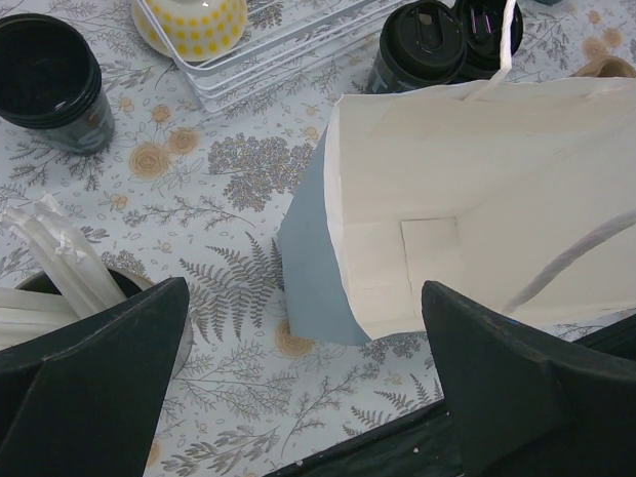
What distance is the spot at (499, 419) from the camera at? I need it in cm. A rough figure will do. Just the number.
9
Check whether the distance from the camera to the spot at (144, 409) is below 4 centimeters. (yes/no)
No.
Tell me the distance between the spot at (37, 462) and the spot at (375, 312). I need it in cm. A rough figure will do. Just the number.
38
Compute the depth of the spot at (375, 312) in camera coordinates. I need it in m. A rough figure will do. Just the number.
0.43
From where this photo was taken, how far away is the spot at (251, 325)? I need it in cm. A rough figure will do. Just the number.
40
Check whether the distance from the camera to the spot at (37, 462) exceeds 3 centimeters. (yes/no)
Yes.
